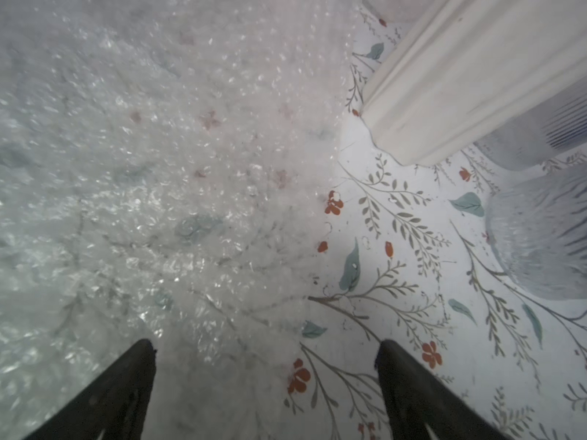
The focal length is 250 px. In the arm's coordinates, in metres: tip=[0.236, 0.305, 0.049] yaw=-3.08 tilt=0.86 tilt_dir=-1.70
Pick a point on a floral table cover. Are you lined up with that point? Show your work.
Floral table cover: at (412, 283)
Where the gripper would land if lowered vertically: (253, 346)
Offset right in the picture: about 0.106 m
Offset up in the picture: about 0.035 m
Picture right, in the arm's axes = (cos(yaw), sin(yaw)) = (cos(-3.08), sin(-3.08)) = (-0.998, -0.062)
Picture up, in the arm's axes = (-sin(yaw), cos(yaw)) = (0.062, -0.998)
Move = offset right * picture right + offset up * picture up = 0.106 * (-0.998, -0.062) + 0.035 * (0.062, -0.998) = (-0.104, -0.042) m
Target = tip + move = (0.236, 0.305) + (-0.104, -0.042) = (0.132, 0.263) m
Length of the move = sqrt((-0.104)^2 + (-0.042)^2) = 0.112 m
Lined up (within 0.02 m)? 0.112 >= 0.02, so no
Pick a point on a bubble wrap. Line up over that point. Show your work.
Bubble wrap: at (128, 133)
Where the gripper would land if lowered vertically: (253, 346)
Offset right in the picture: about -0.078 m
Offset up in the picture: about 0.105 m
Picture right, in the arm's axes = (cos(yaw), sin(yaw)) = (cos(-3.08), sin(-3.08)) = (-0.998, -0.062)
Picture up, in the arm's axes = (-sin(yaw), cos(yaw)) = (0.062, -0.998)
Move = offset right * picture right + offset up * picture up = -0.078 * (-0.998, -0.062) + 0.105 * (0.062, -0.998) = (0.084, -0.100) m
Target = tip + move = (0.236, 0.305) + (0.084, -0.100) = (0.320, 0.205) m
Length of the move = sqrt(0.084^2 + (-0.100)^2) = 0.131 m
Lined up before the move (within 0.02 m)? 0.131 >= 0.02, so no
